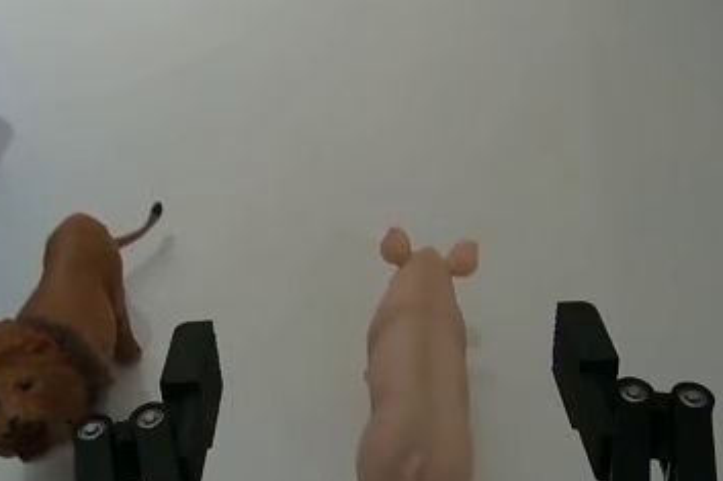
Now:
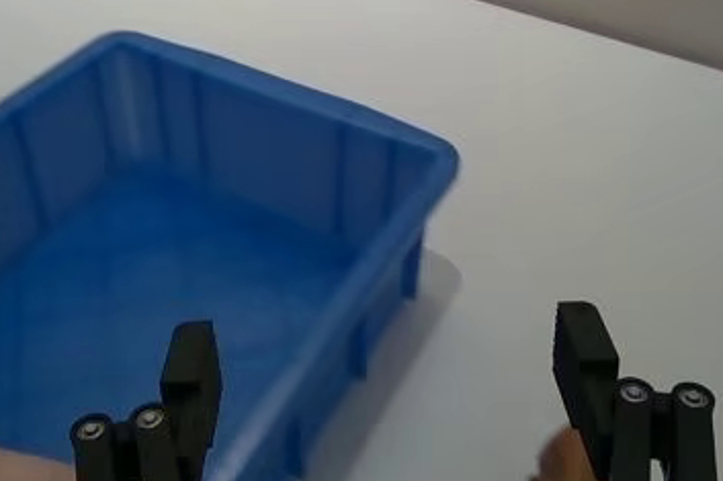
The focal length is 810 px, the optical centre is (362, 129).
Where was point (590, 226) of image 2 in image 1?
[159, 62]
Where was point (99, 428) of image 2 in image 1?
on the gripper
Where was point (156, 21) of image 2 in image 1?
out of view
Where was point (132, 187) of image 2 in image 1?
out of view
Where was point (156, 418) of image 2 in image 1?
on the gripper
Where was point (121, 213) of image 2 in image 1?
out of view
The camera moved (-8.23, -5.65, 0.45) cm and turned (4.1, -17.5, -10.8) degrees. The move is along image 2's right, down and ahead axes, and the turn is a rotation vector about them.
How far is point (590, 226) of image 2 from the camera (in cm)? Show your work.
Same point in image 1: (159, 62)
Lens distortion: small
Corrected for the turn = (159, 62) rotated by (-4.1, 17.5, 10.8) degrees = (420, 109)
Disparity in x = 420 − 590 = -170 px
Pixels from centre = 420 − 362 = 58 px
Depth = (focal length × move right − pixels from centre × move ahead) ÷ disparity = (810 × (-8.23) − 58 × 0.45) ÷ (-170) = (-6666.3 − 26.1) ÷ (-170) = -6692.4 ÷ (-170) = 39.4 cm
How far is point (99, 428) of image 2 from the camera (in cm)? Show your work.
Same point in image 1: it moves with the camera, so can't triangulate
Depth ≈ 14.8 cm
